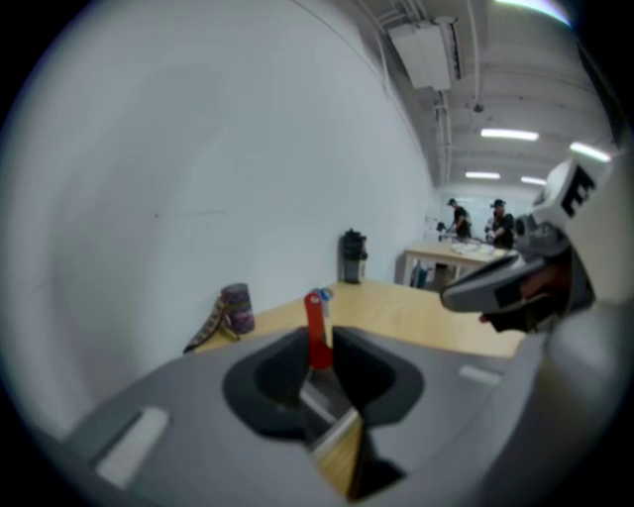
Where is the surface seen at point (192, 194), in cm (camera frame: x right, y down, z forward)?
(-22.5, -10.6, 21.1)

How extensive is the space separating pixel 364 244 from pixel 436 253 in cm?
79.7

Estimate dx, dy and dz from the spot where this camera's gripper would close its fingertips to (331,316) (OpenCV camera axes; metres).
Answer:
(0.023, 0.096, 0.227)

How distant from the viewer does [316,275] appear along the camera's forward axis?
0.47 metres

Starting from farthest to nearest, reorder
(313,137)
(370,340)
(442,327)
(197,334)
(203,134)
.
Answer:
(313,137)
(442,327)
(197,334)
(203,134)
(370,340)

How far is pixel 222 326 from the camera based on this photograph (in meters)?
0.26

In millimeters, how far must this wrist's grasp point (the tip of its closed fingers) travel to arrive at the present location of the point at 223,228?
267

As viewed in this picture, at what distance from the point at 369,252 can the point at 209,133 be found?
744 millimetres

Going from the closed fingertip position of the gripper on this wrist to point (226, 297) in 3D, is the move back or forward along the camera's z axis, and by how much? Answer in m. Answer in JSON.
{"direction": "forward", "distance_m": 0.135}

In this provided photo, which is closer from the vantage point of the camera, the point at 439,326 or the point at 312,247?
the point at 439,326

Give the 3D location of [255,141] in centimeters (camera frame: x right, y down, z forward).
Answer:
(-14.0, -25.1, 27.2)

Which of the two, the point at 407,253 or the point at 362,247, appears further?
the point at 407,253

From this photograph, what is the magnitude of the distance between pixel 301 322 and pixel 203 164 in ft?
1.24

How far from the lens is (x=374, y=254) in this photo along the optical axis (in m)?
0.80

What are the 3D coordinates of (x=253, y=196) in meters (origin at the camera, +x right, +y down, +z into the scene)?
(-0.140, -0.123, 0.296)

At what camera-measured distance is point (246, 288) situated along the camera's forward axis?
27.1 centimetres

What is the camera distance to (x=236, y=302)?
25.2 centimetres

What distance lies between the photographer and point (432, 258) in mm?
926

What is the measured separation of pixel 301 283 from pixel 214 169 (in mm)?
353

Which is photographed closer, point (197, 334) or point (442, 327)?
point (197, 334)

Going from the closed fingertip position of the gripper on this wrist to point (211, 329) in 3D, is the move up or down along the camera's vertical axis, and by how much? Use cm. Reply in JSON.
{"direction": "down", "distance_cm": 9.6}

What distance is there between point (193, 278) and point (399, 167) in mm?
1430

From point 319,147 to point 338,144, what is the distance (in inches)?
4.41

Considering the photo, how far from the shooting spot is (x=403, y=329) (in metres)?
0.27

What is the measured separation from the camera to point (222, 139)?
0.736ft

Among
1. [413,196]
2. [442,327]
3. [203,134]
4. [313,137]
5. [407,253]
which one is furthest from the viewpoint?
[413,196]

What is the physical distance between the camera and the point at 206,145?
207mm
